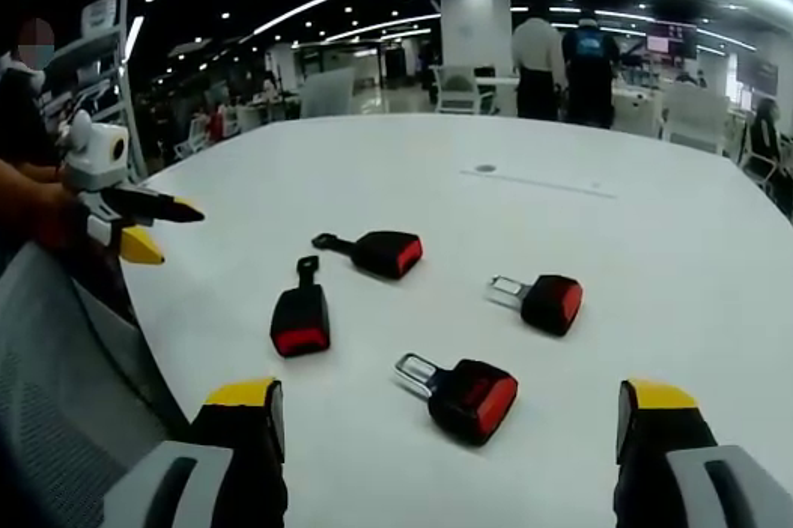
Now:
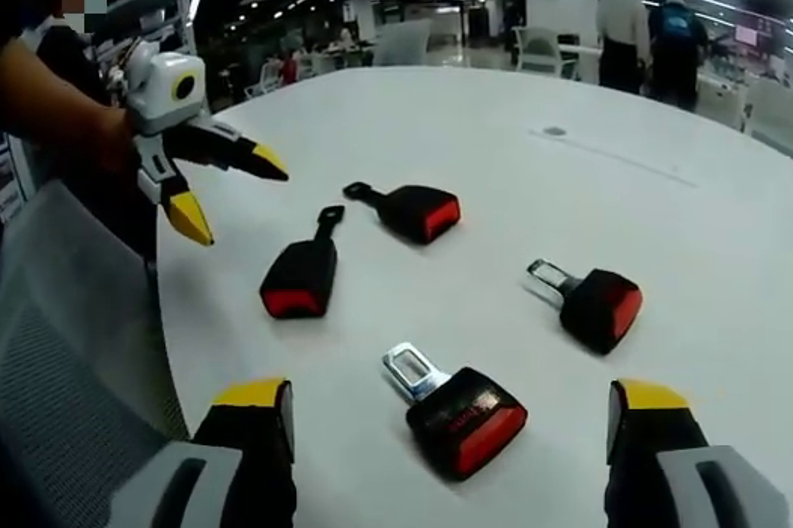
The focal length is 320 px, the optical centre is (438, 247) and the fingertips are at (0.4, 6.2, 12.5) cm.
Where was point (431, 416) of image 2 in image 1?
[447, 398]
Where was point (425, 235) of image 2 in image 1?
[398, 271]
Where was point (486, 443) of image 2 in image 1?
[494, 409]
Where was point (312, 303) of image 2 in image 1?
[320, 338]
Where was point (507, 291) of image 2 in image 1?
[475, 303]
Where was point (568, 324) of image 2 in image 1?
[528, 319]
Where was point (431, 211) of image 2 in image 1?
[399, 250]
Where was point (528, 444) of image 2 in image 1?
[522, 408]
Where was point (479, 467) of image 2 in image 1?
[493, 430]
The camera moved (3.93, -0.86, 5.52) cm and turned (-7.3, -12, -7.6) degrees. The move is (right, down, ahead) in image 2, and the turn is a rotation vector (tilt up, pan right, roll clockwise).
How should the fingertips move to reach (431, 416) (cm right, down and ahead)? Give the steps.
In image 1: (447, 398)
Lens distortion: large, but it mostly cancels out here
Corrected for the turn = (447, 398) rotated by (7.3, 12, 7.6) degrees = (496, 358)
Disparity in x = 496 - 431 = 65 px
Pixels from centre = 496 - 438 = 58 px
Depth = (focal length * move right - pixels from centre * move ahead) / disparity = (320 * 3.93 - 58 * 5.52) / 65 = (1257.6 - 320.16) / 65 = 937.44 / 65 = 14.4 cm
Right of the camera ≈ -0.3 cm
Down from the camera ≈ 8.4 cm
From the fingertips = (right, down, depth) - fingertips = (-0.3, 8.4, 14.4) - (0.4, 6.2, 12.5) = (-0.7, 2.2, 1.9) cm
Would the fingertips close on that exact spot? no
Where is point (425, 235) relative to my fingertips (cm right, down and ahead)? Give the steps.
In image 1: (398, 271)
Lens distortion: small
Corrected for the turn = (398, 271) rotated by (7.3, 12, 7.6) degrees = (465, 229)
Disparity in x = 465 - 425 = 40 px
Pixels from centre = 465 - 438 = 27 px
Depth = (focal length * move right - pixels from centre * move ahead) / disparity = (320 * 3.93 - 27 * 5.52) / 40 = (1257.6 - 149.04) / 40 = 1108.56 / 40 = 27.7 cm
Right of the camera = (x - centre x) * depth / focal length = (425 - 438) * 27.7 / 320 = -1.1 cm
Down from the camera = (y - centre y) * depth / focal length = (235 - 247) * 27.7 / 320 = -1.0 cm
From the fingertips = (right, down, depth) - fingertips = (-1.1, -1.0, 27.7) - (0.4, 6.2, 12.5) = (-1.5, -7.2, 15.2) cm
Would the fingertips close on that exact spot? no
